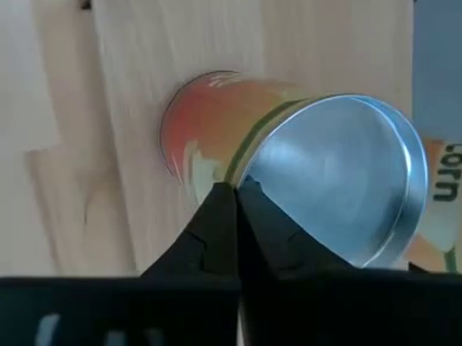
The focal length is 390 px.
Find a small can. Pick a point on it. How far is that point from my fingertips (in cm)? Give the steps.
Where the fingertips would meet: pixel (227, 203), depth ≈ 10.9 cm
Small can: pixel (330, 149), depth ≈ 13.0 cm
Forward = object depth - fingertip depth = 13.0 - 10.9 = 2.1 cm
Right of the fingertips ≈ 3.7 cm
Down from the fingertips ≈ -1.5 cm
Total distance = sqrt(forward^2 + right^2 + down^2) = sqrt(2.1^2 + 3.7^2 + (-1.5)^2) = 4.5 cm
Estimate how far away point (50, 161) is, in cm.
21.5
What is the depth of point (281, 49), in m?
0.199
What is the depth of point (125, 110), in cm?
18.1
